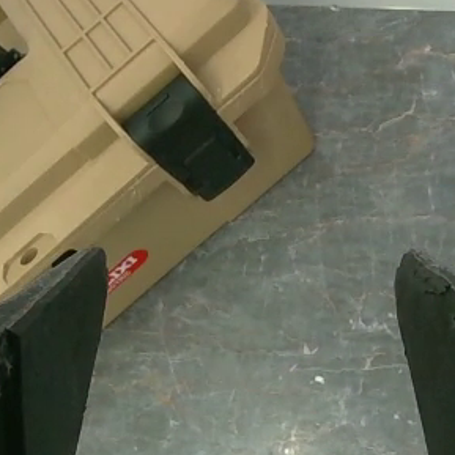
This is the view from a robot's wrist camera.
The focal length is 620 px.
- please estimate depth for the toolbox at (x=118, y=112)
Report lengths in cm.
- I'd say 38.2 cm.
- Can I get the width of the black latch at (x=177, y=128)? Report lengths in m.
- Roughly 0.049 m.
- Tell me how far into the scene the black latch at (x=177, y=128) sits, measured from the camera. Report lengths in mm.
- About 386 mm from the camera.
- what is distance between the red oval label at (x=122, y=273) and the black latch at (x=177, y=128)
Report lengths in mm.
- Approximately 173 mm.
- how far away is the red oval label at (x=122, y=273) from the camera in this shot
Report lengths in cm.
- The depth is 50.8 cm.
